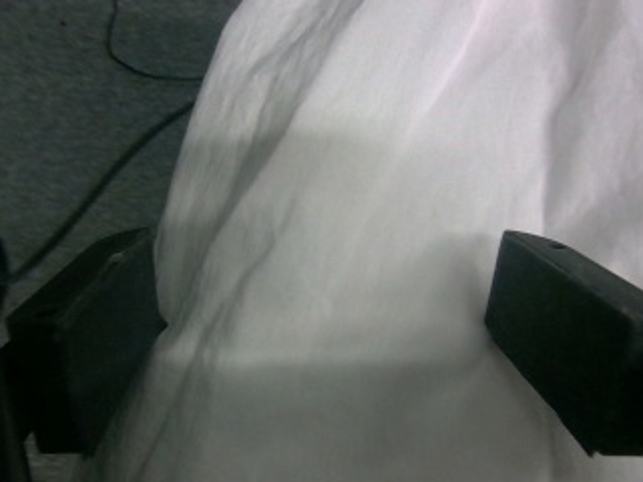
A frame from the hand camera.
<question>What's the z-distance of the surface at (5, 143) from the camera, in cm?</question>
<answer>Roughly 68.3 cm</answer>
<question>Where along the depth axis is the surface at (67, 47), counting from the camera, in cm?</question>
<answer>Roughly 78.2 cm</answer>
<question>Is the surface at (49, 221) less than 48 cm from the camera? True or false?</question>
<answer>False</answer>
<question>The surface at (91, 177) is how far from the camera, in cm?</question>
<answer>Roughly 69.9 cm</answer>
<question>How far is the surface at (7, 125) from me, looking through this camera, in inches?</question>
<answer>Roughly 27.4 in</answer>
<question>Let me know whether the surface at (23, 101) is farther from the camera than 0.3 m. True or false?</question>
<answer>True</answer>
